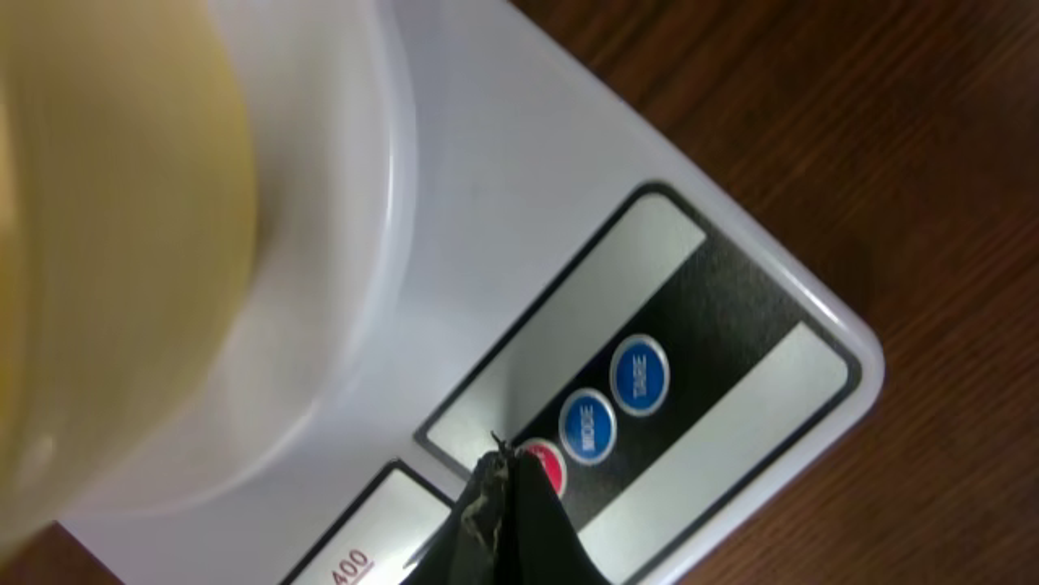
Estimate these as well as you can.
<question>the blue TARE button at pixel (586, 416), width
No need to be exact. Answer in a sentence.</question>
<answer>The blue TARE button at pixel (586, 416) is roughly 0.01 metres across.</answer>
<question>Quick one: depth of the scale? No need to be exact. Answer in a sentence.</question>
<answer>The scale sits 0.10 metres from the camera.</answer>
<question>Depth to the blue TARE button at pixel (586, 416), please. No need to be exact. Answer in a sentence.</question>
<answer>From the viewpoint of this photo, the blue TARE button at pixel (586, 416) is 0.10 metres away.</answer>
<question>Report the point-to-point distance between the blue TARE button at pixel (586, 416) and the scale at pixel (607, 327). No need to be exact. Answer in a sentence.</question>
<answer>distance from the blue TARE button at pixel (586, 416) to the scale at pixel (607, 327) is roughly 0.02 metres</answer>
